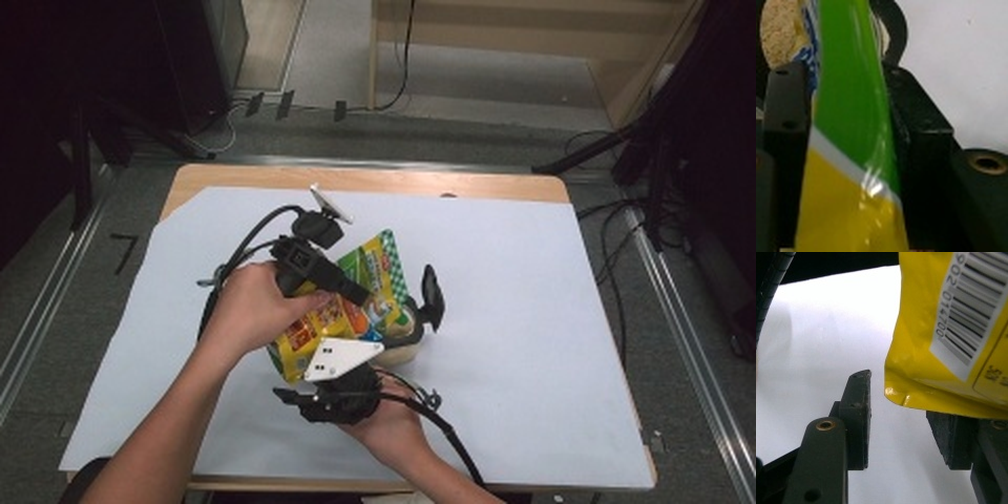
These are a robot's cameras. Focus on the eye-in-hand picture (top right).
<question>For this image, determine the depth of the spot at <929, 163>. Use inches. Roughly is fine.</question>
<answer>3</answer>
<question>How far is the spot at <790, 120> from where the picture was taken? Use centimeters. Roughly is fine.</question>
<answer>8</answer>
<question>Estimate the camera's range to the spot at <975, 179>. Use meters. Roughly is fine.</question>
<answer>0.08</answer>
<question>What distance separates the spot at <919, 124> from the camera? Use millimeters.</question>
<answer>83</answer>
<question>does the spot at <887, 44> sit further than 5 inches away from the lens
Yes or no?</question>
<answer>Yes.</answer>
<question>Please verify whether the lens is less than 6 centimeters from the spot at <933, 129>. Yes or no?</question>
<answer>No.</answer>
